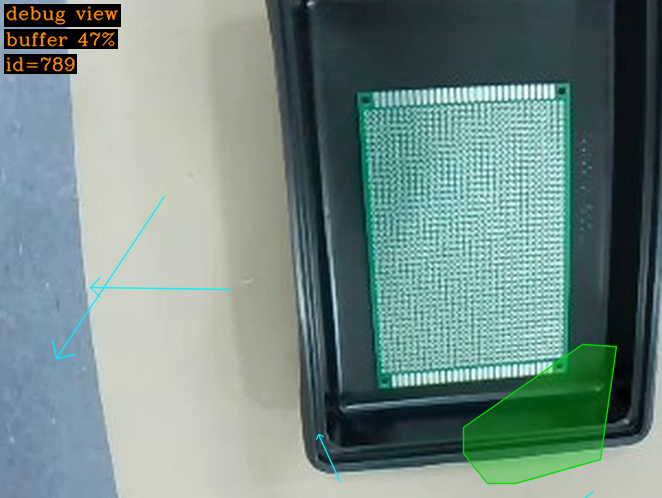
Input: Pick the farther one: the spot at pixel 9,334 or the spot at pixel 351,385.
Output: The spot at pixel 9,334.
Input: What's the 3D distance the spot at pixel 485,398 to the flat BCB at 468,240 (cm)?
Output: 6.8cm.
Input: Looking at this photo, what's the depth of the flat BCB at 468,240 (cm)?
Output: 30.0cm.
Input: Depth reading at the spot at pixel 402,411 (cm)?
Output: 31.6cm.
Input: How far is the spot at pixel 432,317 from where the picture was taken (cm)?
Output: 30.9cm.
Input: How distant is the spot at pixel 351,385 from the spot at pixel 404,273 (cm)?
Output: 5.2cm.
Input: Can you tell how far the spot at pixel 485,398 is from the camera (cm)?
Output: 31.8cm.
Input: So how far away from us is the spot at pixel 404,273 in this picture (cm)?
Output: 30.4cm.
